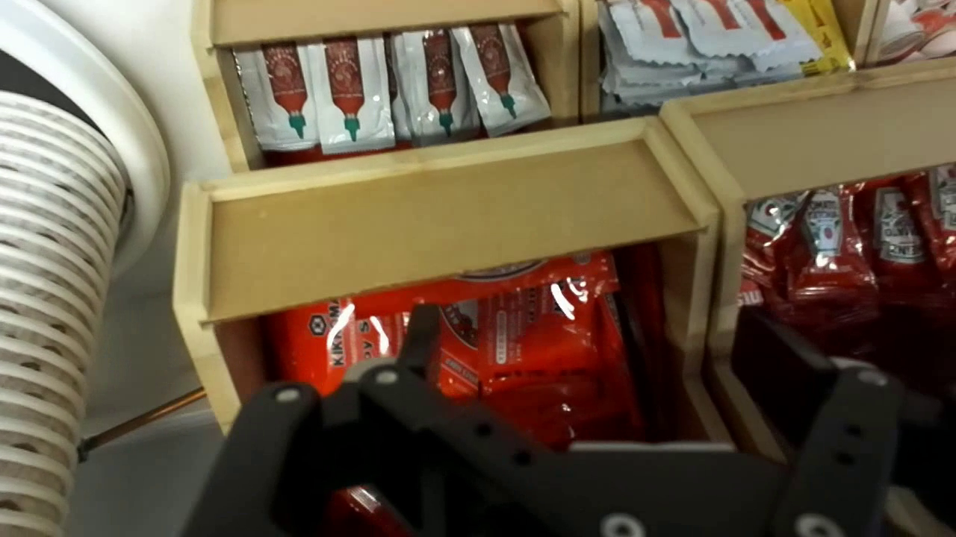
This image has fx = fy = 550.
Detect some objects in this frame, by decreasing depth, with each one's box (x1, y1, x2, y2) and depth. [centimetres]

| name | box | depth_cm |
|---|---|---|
| thin copper rod | [81, 387, 206, 453] | 29.9 |
| white condiment packet | [394, 29, 481, 145] | 27.6 |
| white condiment packet | [384, 36, 412, 141] | 27.6 |
| white condiment packet | [453, 24, 550, 136] | 26.7 |
| white condiment packet | [308, 37, 395, 154] | 26.1 |
| white condiment packet | [235, 43, 320, 151] | 25.8 |
| white condiment packet | [733, 0, 823, 71] | 24.8 |
| white condiment packet | [696, 56, 755, 79] | 24.6 |
| white condiment packet | [597, 1, 701, 86] | 23.9 |
| white ribbed hose | [0, 92, 128, 537] | 23.4 |
| red ketchup packet | [854, 178, 948, 307] | 23.3 |
| red ketchup packet | [786, 186, 876, 302] | 21.3 |
| red ketchup packet | [742, 192, 806, 287] | 21.1 |
| red ketchup packet | [353, 251, 618, 315] | 18.8 |
| red ketchup packet | [266, 300, 408, 396] | 18.6 |

